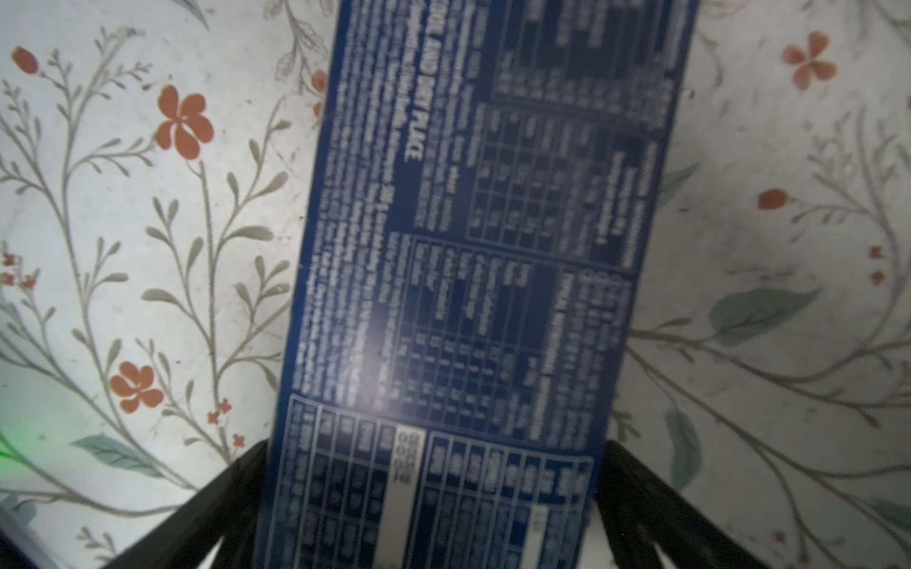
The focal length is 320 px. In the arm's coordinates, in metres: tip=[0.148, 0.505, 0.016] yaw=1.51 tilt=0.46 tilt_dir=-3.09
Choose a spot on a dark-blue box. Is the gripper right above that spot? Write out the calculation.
Dark-blue box: at (473, 275)
Where the gripper would land: (436, 459)
Error right in the image ~ 0.010 m
Error up in the image ~ 0.051 m
Image right, in the arm's axes = (cos(yaw), sin(yaw)) = (cos(1.51), sin(1.51)) = (0.061, 0.998)
Image up, in the arm's axes = (-sin(yaw), cos(yaw)) = (-0.998, 0.061)
Move = error right * image right + error up * image up = 0.010 * (0.061, 0.998) + 0.051 * (-0.998, 0.061) = (-0.050, 0.013) m
New position = tip + move = (0.148, 0.505) + (-0.050, 0.013) = (0.098, 0.518) m
Length of the move = sqrt((-0.050)**2 + 0.013**2) = 0.052 m
Lined up (within 0.02 m)? 0.052 >= 0.02, so no
